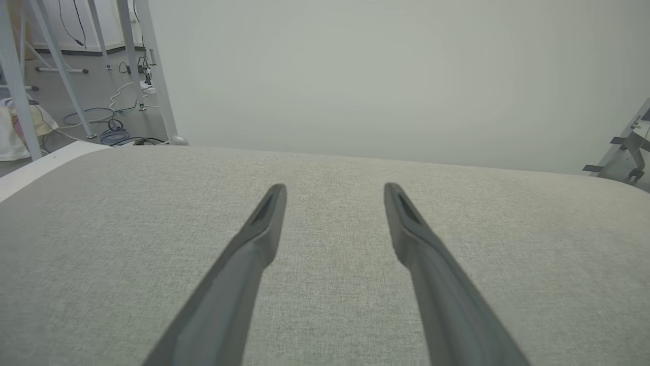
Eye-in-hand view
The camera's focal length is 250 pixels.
Question: How far does the spot at <431, 23> lie from the point of view of this shot? In cm, please. Leave out the unit.
Answer: 48.5

Question: what is distance of the spot at <303, 261> to the camera
In cm, please. Leave out the unit.
Answer: 22.8

Question: I'd like the distance from the camera to the spot at <485, 57>. In cm, please. Leave out the unit.
Answer: 51.8

